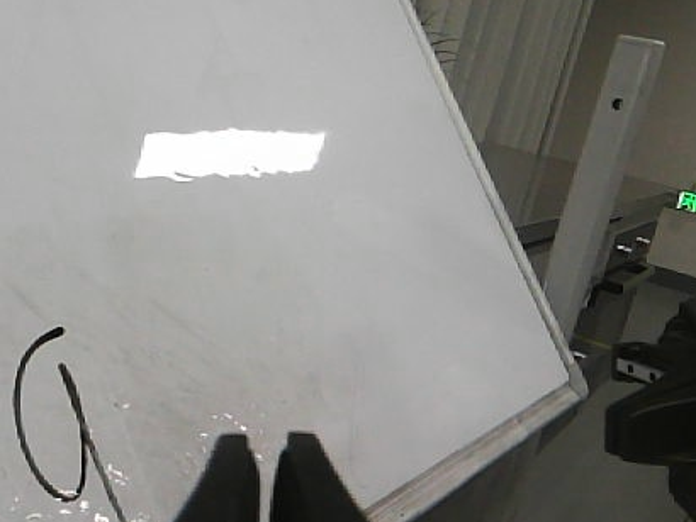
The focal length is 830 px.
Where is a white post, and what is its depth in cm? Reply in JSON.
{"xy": [610, 173], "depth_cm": 73.3}
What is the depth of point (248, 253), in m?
0.478
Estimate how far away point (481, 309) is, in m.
0.673
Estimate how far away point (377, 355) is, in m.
0.534
